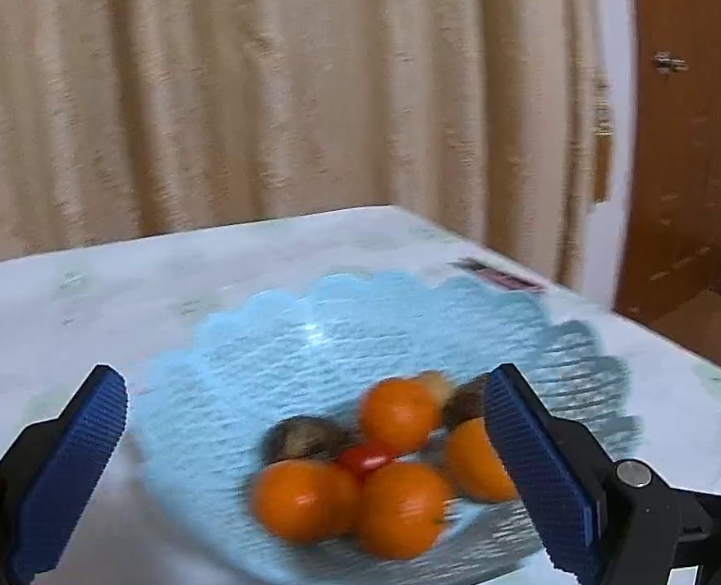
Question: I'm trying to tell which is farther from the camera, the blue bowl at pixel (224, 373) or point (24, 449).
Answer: The blue bowl at pixel (224, 373).

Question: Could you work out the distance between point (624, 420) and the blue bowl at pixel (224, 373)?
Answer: 194 mm.

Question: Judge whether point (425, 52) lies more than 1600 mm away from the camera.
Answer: No.

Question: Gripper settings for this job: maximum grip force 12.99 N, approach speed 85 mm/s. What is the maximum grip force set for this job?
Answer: 12.99 N

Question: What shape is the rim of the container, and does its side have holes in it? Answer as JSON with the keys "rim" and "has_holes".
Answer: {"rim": "scalloped", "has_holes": true}

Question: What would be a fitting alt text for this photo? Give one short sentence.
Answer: A robot gripper reaches toward a light blue basket holding orange fruits and a few other items.

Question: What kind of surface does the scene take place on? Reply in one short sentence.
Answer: It takes place on a table covered with a white cloth.

